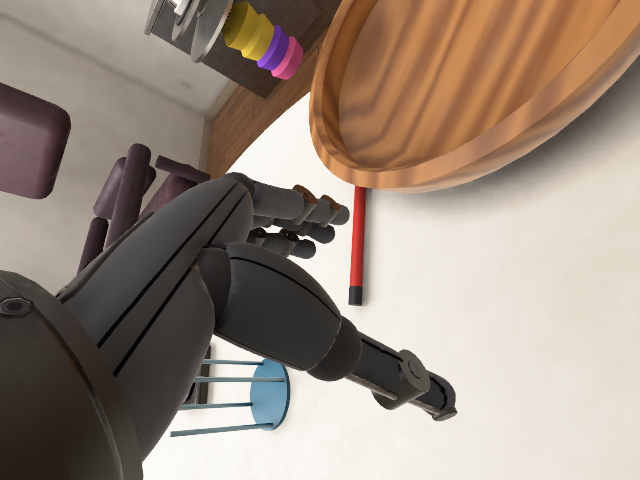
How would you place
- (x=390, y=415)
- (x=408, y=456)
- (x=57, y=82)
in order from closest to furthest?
(x=408, y=456)
(x=390, y=415)
(x=57, y=82)

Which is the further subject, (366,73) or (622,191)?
(366,73)

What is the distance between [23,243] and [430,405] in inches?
112.95

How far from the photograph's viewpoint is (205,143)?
3531mm

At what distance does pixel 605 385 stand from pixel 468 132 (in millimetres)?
239

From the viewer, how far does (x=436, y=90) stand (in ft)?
1.29

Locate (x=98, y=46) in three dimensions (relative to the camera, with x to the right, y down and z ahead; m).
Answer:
(-1.902, -1.662, 2.937)

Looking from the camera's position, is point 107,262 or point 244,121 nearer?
point 107,262

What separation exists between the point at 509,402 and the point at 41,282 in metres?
2.73

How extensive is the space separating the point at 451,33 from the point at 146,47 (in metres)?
3.38

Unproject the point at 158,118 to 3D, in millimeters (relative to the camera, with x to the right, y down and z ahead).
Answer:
(-1542, -1160, 3267)

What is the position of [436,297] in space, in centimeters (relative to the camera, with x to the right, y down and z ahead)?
(11.8, 5.8, 34.7)

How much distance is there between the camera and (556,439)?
9.70 inches

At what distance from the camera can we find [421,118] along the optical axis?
0.40 meters

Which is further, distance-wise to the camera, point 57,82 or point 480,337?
point 57,82

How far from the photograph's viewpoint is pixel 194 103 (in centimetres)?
352.7

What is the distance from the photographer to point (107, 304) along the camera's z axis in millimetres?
61

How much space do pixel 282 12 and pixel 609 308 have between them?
240.8 centimetres

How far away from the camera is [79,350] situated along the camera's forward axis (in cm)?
4.9

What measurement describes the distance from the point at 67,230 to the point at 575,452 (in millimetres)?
2926

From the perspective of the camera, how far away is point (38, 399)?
0.04 m

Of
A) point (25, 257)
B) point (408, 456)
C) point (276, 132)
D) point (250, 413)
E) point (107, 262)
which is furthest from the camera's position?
point (25, 257)

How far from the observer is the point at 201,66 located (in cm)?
316.4
